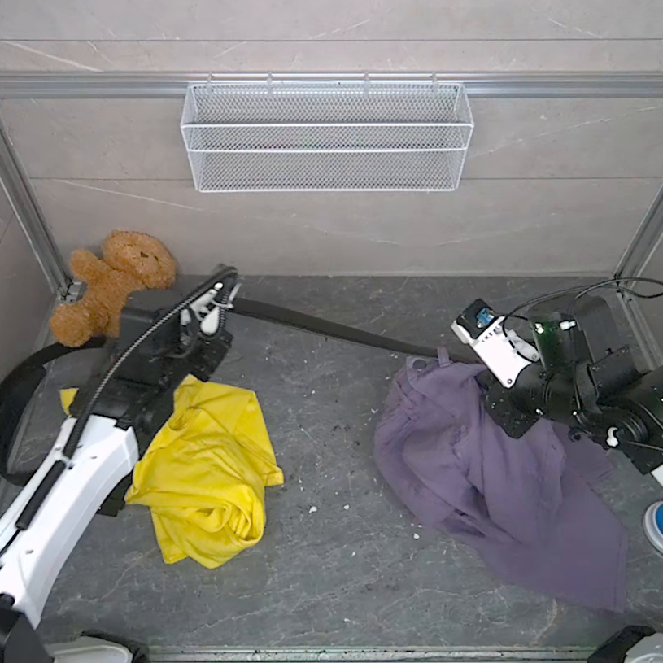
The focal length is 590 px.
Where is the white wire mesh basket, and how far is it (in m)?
(285, 126), 0.991 m
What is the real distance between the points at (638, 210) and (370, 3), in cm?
65.3
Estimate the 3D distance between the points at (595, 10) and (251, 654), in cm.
103.6
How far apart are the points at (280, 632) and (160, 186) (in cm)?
76.8
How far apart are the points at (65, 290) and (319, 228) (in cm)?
54.9
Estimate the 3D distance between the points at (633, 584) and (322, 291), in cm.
72.7
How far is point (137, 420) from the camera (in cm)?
55.9
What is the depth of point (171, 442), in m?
0.920
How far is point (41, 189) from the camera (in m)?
1.104
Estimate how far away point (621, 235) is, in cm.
119.3
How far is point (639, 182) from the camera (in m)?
1.099
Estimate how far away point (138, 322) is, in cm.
58.5
